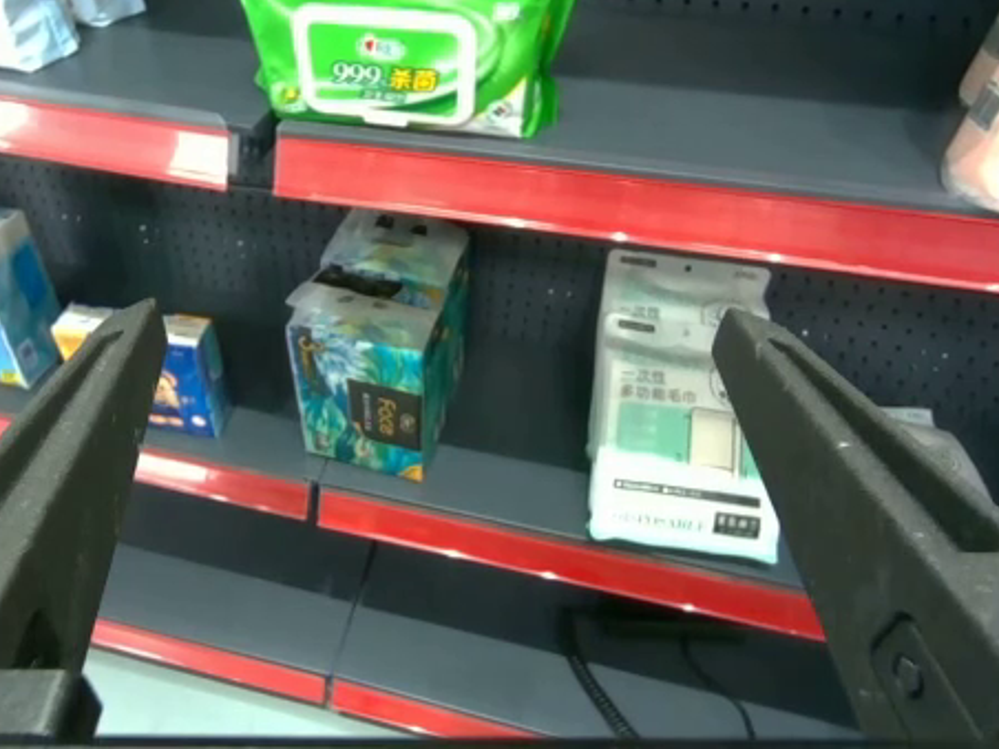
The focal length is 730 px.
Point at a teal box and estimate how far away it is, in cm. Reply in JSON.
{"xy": [381, 374], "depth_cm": 65.4}
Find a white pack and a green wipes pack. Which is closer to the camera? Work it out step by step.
White pack: at (684, 431), depth ≈ 69.8 cm
Green wipes pack: at (396, 43), depth ≈ 43.5 cm
Compare the depths: 43.5 < 69.8
Closer: green wipes pack
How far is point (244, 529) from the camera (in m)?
1.081
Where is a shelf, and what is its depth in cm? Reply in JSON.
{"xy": [681, 186], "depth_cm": 43.4}
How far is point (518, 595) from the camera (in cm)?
102.1
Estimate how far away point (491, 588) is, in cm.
102.8
